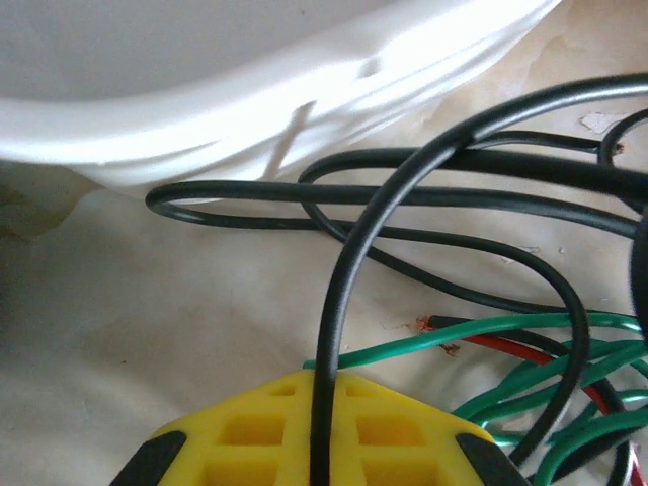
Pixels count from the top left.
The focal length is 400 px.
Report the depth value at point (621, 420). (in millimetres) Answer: 92 mm
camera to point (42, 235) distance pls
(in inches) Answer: 4.1 in
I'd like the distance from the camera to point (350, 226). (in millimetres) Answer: 107 mm
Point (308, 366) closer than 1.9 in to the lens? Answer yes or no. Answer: no
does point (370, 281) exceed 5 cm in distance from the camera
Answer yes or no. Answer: yes
